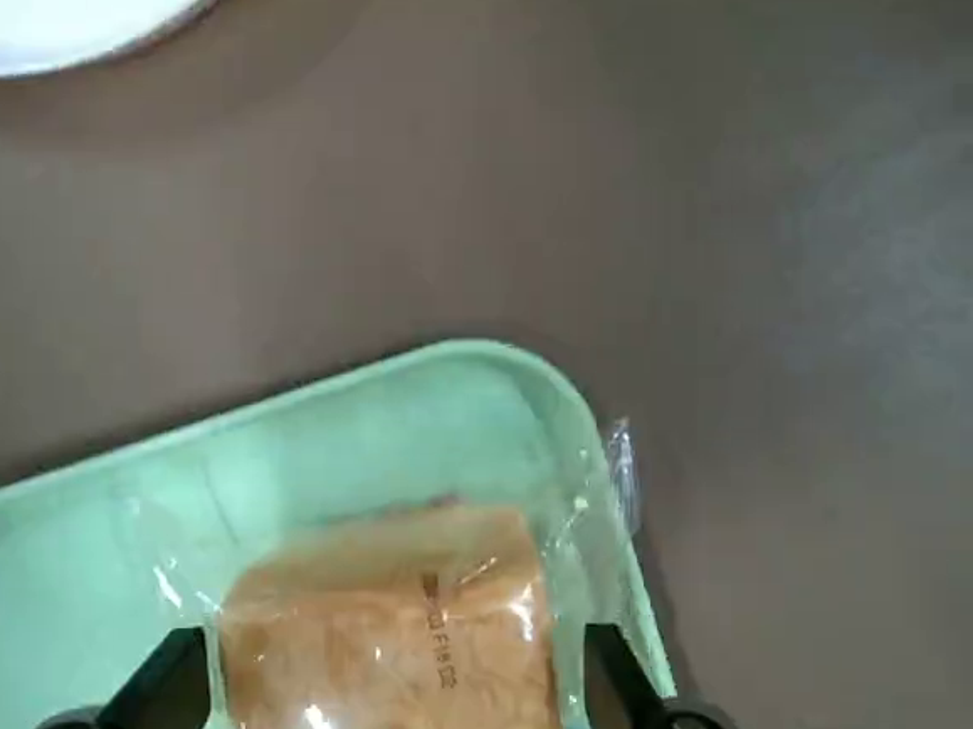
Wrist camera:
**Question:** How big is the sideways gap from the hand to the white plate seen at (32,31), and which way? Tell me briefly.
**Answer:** It's 9.3 cm to the left.

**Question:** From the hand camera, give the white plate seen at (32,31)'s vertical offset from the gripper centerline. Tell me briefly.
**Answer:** A correction of 14.6 cm up.

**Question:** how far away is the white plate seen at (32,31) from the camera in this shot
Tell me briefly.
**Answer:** It's 16.1 cm away.

